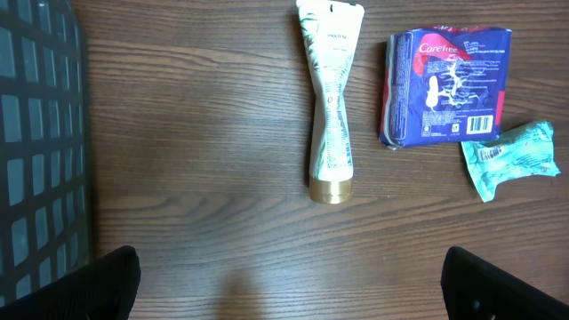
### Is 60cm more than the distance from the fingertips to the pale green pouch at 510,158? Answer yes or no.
Yes

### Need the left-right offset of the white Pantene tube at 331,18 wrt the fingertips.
Right: 4.6cm

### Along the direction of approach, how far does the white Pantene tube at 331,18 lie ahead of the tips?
25.0cm

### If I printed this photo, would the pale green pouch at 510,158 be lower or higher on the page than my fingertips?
Higher

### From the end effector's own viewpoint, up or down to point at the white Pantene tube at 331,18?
Up

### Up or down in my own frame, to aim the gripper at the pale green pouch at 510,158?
Down

